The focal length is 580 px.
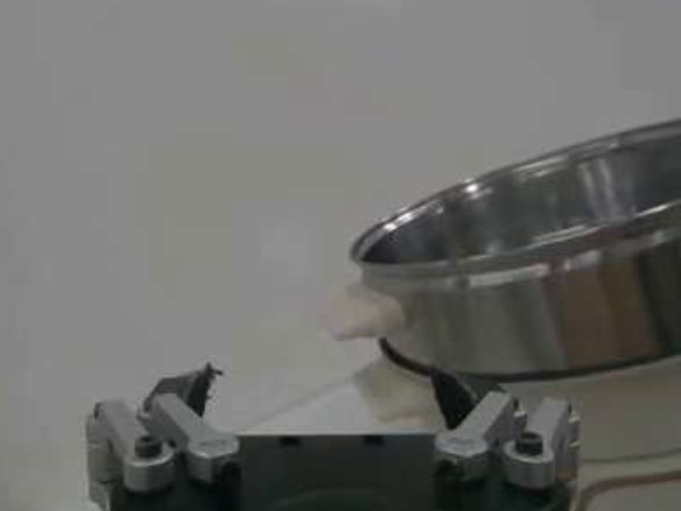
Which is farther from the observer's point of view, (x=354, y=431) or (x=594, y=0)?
(x=594, y=0)

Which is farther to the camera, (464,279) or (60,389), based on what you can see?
(60,389)

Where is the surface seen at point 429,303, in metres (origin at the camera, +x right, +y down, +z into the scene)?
(0.046, 0.025, 0.311)

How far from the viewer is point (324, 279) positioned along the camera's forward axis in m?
0.73

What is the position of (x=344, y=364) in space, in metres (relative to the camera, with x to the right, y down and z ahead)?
(0.003, 0.143, 0.760)

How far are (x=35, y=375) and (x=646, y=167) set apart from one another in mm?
638

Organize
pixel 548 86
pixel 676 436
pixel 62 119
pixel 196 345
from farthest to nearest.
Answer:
pixel 548 86, pixel 196 345, pixel 62 119, pixel 676 436

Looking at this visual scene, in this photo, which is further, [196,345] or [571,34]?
[571,34]

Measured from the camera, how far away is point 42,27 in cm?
57.6

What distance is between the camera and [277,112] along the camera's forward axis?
683 millimetres

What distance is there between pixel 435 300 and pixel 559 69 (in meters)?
0.64

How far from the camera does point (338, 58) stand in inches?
27.71

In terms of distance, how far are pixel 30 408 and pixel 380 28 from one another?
2.012 ft

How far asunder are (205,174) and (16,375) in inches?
12.18

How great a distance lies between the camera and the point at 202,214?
0.67 meters

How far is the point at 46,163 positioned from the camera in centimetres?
59.5

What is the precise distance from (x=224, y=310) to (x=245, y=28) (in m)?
0.33

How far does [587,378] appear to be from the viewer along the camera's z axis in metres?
0.28

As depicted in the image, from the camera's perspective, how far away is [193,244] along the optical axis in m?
0.67

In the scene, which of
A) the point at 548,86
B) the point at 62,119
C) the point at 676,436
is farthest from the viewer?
the point at 548,86

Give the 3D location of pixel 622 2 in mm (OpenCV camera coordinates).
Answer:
(404, -364, 854)

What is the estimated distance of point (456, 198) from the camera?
515mm

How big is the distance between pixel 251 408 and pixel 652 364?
53.7 cm
